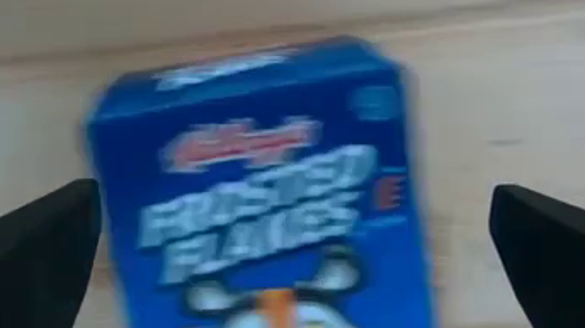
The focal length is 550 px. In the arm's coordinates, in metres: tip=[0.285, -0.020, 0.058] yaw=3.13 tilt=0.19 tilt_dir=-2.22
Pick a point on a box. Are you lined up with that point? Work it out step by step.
Box: at (252, 155)
Going straight down, the gripper lands at: (287, 182)
Gap right in the image ≈ -0.008 m
Gap up in the image ≈ 0.007 m
Image right, in the arm's axes = (cos(yaw), sin(yaw)) = (cos(3.13), sin(3.13)) = (-1.000, 0.012)
Image up, in the arm's axes = (-sin(yaw), cos(yaw)) = (-0.012, -1.000)
Move = gap right × image right + gap up × image up = -0.008 × (-1.000, 0.012) + 0.007 × (-0.012, -1.000) = (0.008, -0.007) m
Target = tip + move = (0.285, -0.020) + (0.008, -0.007) = (0.293, -0.027) m
Distance to move = √(0.008² + (-0.007)²) = 0.011 m
Lined up (within 0.02 m)? 0.011 < 0.02, so yes
